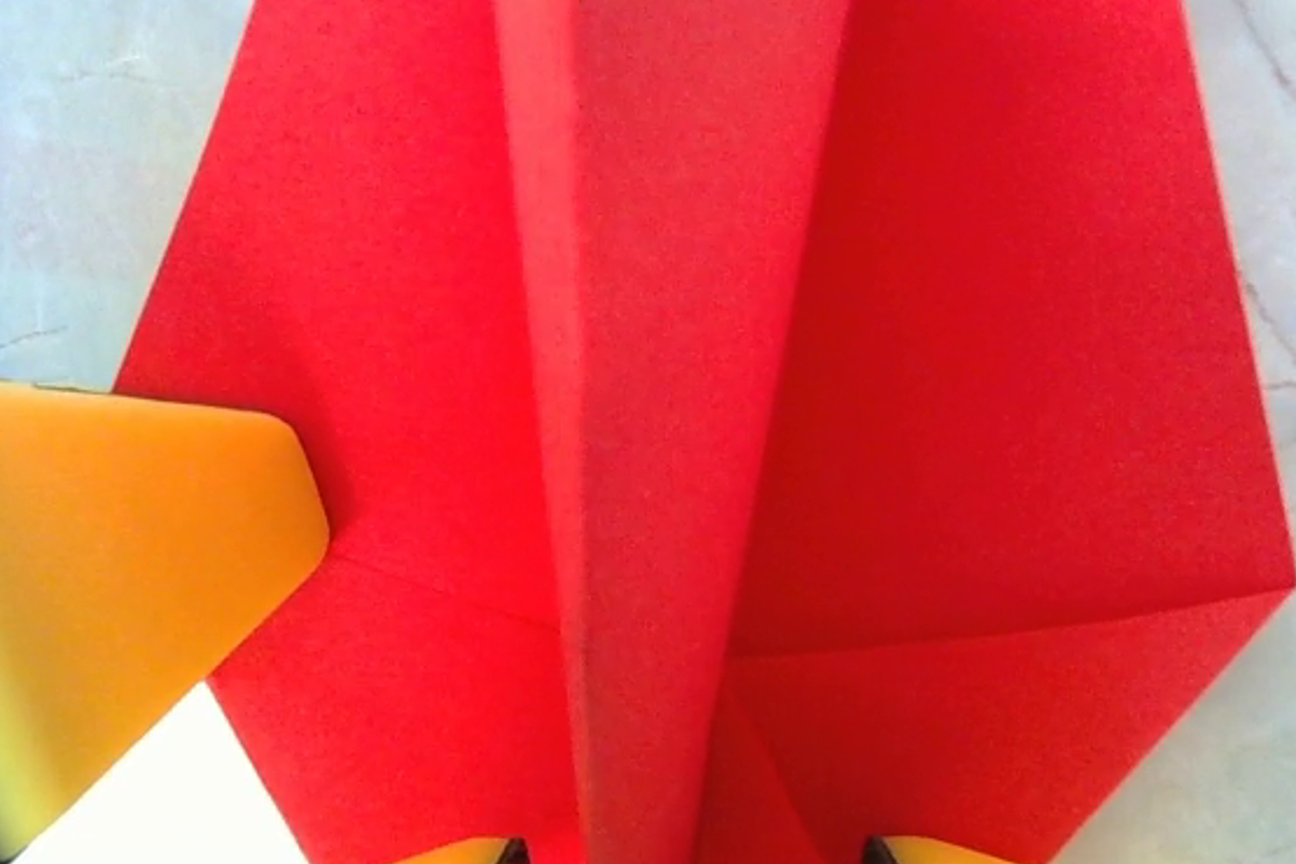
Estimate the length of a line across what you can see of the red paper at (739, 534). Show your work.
Actual span ~ 9.2 cm
Edges: (335, 534), (1285, 534)
Span in the image = 1285 - 335 = 950 px
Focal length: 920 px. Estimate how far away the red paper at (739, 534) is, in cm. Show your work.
Depth = focal length * actual span / span in the image = 920 * 9.2 / 950 = 8.9 cm
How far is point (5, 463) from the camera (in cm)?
6.5
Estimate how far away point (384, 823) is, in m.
0.107
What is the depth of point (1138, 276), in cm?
7.8
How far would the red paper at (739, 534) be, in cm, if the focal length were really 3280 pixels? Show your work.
Depth = focal length * actual span / span in the image = 3280 * 9.2 / 950 = 31.8 cm
